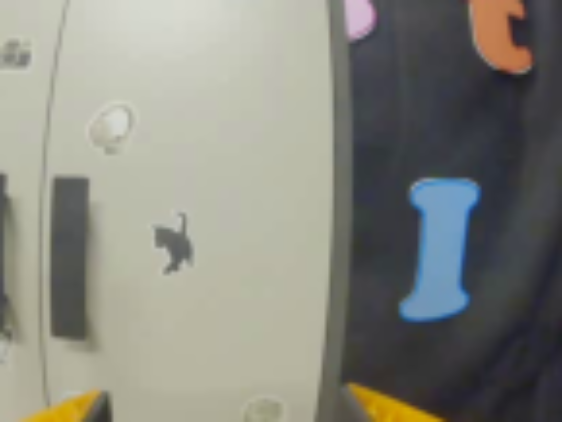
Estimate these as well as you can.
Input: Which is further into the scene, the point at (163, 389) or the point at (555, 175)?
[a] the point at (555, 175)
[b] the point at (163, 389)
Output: a
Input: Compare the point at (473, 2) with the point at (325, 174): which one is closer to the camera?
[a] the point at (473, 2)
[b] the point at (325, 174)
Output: b
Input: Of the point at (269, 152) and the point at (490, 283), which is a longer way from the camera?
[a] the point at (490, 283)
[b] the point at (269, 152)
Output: a
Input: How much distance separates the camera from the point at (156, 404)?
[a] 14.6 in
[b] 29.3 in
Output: a
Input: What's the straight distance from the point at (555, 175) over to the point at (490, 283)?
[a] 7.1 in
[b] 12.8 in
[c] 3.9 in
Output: b
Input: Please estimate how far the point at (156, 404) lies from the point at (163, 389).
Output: 0.8 in
